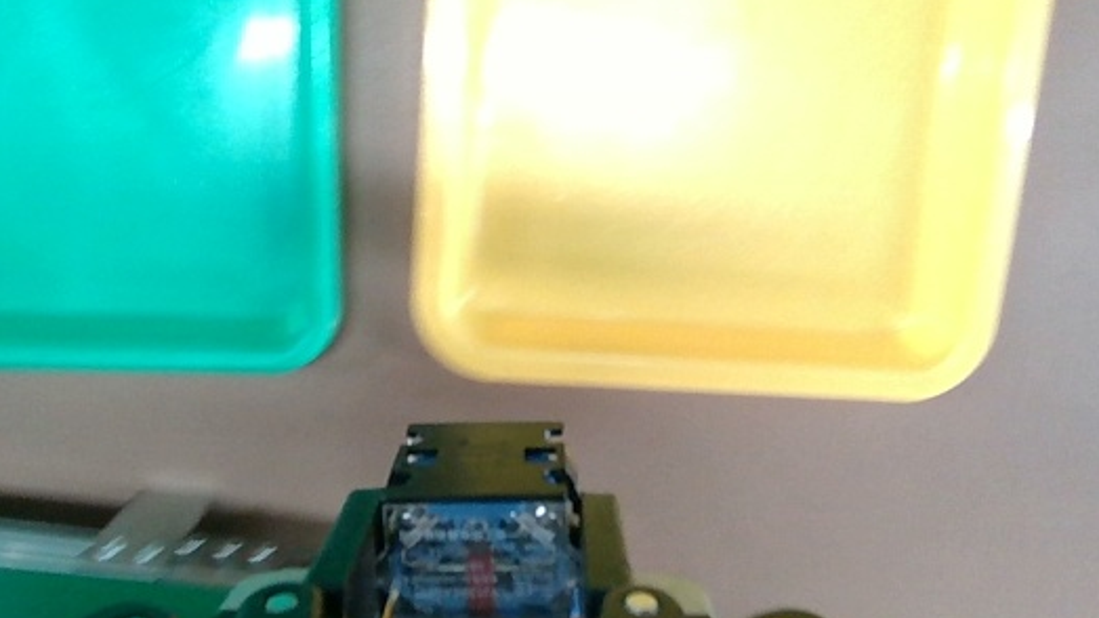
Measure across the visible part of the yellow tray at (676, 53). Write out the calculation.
Real span ≈ 26.9 cm
Edges: (428, 42), (1036, 71)
Span in the image = √((1036 − 428)² + (71 − 42)²) = 609 px
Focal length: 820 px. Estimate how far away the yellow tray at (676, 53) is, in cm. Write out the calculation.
Distance = focal length × real span / span in the image = 820 × 26.9 / 609 = 36.2 cm
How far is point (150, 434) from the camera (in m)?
0.381
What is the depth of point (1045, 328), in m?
0.402
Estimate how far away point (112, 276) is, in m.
0.369
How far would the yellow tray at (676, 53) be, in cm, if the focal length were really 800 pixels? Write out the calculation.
Distance = focal length × real span / span in the image = 800 × 26.9 / 609 = 35.3 cm
